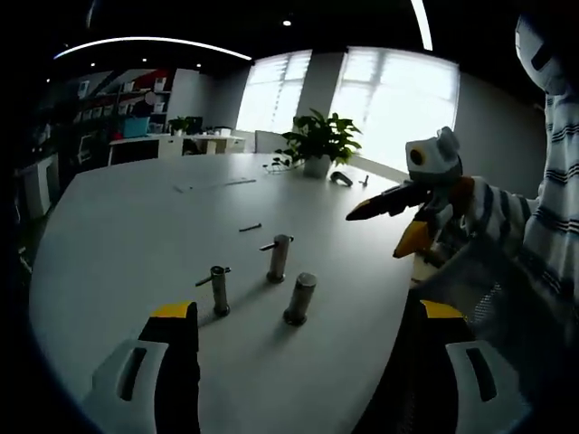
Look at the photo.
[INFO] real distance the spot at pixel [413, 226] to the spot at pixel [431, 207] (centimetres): 4.1
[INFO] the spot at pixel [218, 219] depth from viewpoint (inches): 14.5
